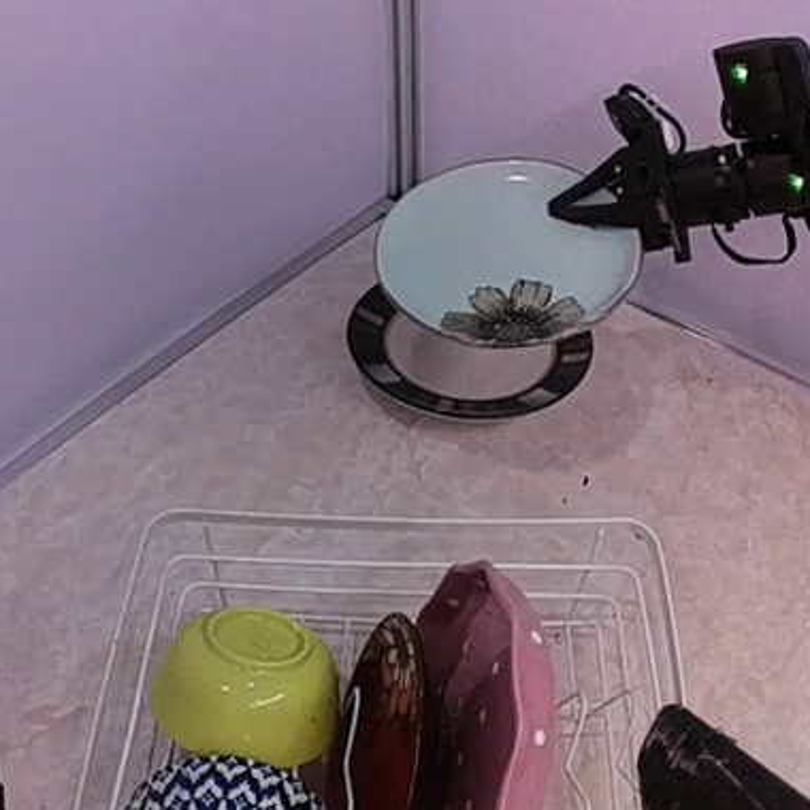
Measured from the camera's view, what's the offset of the lime green bowl near column 246, row 683 from the pink plate near column 487, row 783 in left/right, up/down and forward/back? [inches]
4.1 in left, 0.2 in up, 4.0 in forward.
To place the lime green bowl near column 246, row 683 at the dark red plate near column 374, row 762, which direction across the image would it travel, left or right?
Right.
